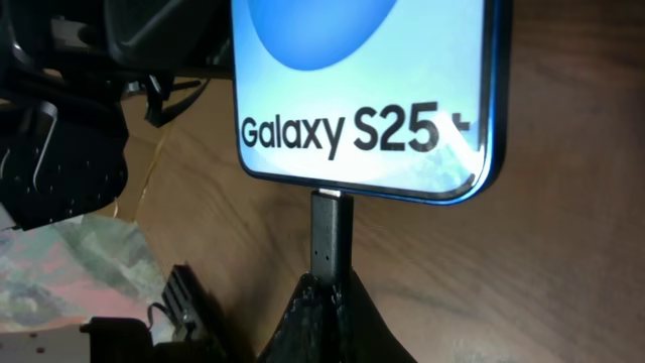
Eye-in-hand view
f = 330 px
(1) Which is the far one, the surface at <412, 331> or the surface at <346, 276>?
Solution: It would be the surface at <412, 331>.
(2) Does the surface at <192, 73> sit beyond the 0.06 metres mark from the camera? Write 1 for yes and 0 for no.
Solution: 1
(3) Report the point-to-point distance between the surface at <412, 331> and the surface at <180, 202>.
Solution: Somewhere around 0.534 metres.
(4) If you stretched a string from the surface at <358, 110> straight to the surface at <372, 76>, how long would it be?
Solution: I'd say 0.007 metres.
